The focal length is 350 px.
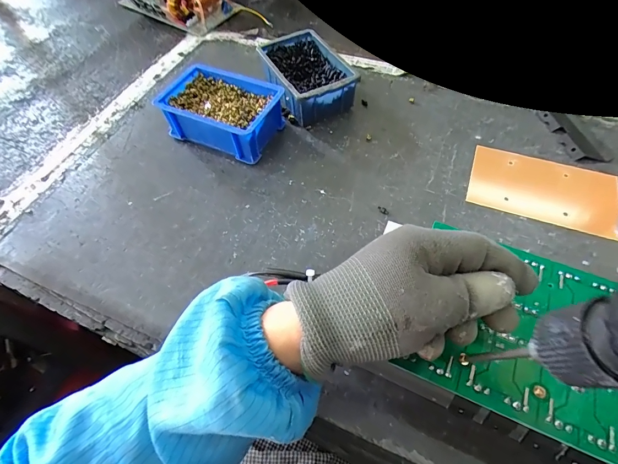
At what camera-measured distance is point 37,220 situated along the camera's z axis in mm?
399

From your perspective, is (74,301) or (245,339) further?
(74,301)

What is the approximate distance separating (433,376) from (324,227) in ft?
0.68

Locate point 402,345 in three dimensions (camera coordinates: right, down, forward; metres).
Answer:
(0.049, 0.059, 0.180)

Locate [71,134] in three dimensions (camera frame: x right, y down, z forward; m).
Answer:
(-0.333, -0.136, 0.488)

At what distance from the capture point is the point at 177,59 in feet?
2.03

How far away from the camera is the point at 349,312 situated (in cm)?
18.1

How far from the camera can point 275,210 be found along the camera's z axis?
40.9 centimetres

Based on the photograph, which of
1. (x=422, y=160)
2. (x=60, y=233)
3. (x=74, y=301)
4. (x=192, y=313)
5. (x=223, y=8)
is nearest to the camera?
(x=192, y=313)

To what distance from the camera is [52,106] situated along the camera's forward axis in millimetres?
532

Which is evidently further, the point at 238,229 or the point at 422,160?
the point at 422,160

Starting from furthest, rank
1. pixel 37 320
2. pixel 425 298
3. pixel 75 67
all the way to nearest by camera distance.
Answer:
pixel 75 67, pixel 37 320, pixel 425 298

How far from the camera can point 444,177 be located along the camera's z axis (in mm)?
434

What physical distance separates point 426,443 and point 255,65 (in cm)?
58.5

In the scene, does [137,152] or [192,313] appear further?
[137,152]

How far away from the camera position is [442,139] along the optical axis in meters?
0.47

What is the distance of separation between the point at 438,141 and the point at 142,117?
0.43 m

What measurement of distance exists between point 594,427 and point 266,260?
0.28 m

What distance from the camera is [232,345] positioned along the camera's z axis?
17.8 centimetres

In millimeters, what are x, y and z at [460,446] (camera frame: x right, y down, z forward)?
(118, 167, 272)

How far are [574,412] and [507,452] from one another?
86 millimetres

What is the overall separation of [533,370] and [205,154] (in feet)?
1.37

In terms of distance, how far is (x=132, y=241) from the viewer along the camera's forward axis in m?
0.39
